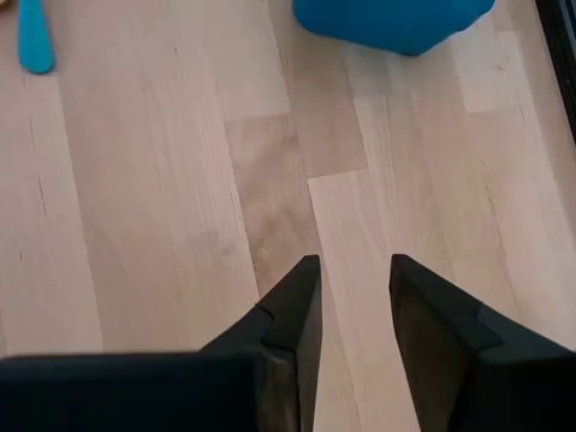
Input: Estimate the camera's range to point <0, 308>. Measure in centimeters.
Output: Approximately 22.5 centimeters.
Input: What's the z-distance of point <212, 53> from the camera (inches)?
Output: Approximately 10.5 inches.
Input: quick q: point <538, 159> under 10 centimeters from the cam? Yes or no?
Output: No.
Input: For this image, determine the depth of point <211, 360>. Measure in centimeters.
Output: Approximately 3.6 centimeters.
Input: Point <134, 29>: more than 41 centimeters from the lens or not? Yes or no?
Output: No.
